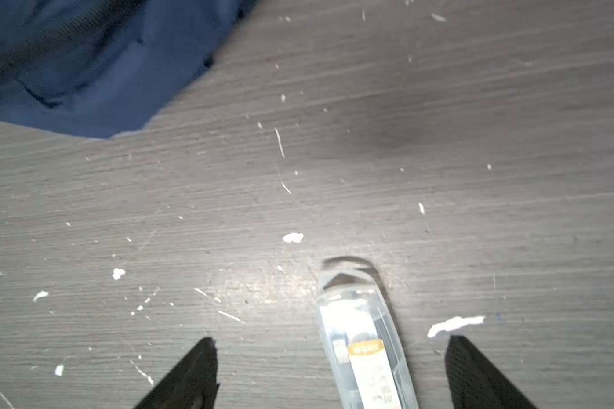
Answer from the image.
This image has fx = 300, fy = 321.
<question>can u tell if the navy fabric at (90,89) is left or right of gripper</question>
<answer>left</answer>
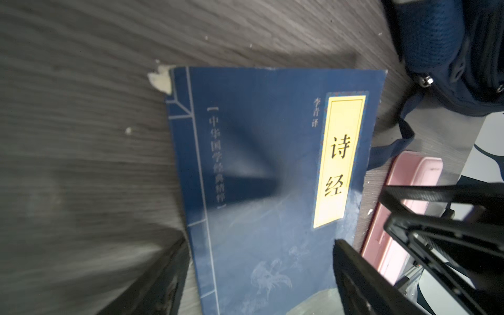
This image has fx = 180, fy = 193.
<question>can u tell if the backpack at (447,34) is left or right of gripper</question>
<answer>right</answer>
